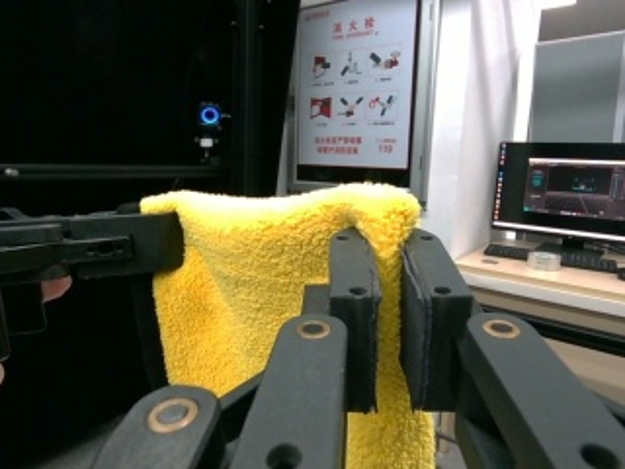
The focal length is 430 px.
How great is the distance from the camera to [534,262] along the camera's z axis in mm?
1369

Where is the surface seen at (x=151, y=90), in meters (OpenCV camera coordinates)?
(-0.506, -0.454, 1.378)

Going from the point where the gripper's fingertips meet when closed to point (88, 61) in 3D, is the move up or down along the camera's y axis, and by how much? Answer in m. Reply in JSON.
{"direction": "up", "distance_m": 0.488}

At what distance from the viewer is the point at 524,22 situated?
1.731 meters

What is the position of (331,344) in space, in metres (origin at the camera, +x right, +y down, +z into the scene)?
(0.003, 0.017, 0.064)

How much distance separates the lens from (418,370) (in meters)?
0.078

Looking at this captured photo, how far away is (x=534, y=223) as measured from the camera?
5.340ft

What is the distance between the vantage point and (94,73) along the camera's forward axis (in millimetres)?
1240

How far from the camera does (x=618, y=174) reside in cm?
142.1

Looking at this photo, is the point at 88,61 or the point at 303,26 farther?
the point at 303,26

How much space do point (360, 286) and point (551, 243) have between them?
6.284ft

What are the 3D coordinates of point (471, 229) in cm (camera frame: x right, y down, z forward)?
(59.8, -1.8, 155.0)

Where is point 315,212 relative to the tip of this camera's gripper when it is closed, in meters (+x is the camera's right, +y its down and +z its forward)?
(-0.016, -0.013, 0.011)

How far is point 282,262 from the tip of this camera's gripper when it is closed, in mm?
35

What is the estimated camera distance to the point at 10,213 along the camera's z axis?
0.206 meters

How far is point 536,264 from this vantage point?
1.364 metres

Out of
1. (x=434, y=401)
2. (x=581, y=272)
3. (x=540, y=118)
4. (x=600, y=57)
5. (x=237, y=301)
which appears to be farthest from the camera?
(x=540, y=118)

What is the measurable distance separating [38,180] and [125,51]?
18.13 inches

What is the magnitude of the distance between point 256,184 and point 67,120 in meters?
0.621

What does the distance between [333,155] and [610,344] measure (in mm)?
1113

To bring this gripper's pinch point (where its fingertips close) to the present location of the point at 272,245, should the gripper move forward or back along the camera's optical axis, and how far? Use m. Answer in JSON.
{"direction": "forward", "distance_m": 0.023}

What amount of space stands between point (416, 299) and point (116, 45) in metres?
1.444

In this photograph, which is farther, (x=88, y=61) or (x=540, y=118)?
(x=540, y=118)

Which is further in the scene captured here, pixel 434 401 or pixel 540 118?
pixel 540 118

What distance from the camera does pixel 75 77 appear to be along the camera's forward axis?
1204mm

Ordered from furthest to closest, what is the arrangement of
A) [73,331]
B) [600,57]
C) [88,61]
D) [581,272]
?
1. [600,57]
2. [73,331]
3. [581,272]
4. [88,61]

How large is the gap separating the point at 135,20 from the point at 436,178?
1.058 meters
